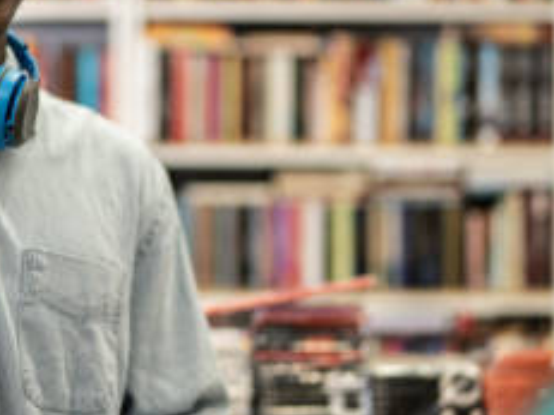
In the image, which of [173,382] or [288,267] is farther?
[288,267]

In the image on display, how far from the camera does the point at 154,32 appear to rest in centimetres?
315

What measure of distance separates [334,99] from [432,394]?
1.53 m

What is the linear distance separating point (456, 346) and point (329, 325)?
132cm

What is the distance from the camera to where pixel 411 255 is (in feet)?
10.5

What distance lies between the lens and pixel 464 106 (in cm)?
321

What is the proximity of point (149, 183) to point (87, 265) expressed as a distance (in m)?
0.15

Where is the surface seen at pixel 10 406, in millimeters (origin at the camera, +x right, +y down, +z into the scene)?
(-240, 179, 1159)

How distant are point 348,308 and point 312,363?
0.33ft

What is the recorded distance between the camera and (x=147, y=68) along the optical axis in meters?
3.11

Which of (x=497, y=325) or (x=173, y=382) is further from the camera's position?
(x=497, y=325)

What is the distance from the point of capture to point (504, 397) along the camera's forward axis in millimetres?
1796

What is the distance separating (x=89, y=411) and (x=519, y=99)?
7.21 ft

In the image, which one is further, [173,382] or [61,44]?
[61,44]

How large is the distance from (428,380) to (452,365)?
0.05m

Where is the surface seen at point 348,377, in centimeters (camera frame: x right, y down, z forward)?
(10, 24, 181)

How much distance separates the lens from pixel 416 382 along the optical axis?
5.72 ft

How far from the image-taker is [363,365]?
5.96ft

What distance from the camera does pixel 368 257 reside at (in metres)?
3.20

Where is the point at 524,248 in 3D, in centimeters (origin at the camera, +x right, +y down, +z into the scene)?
(61, 10, 323)

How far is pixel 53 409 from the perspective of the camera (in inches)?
46.6
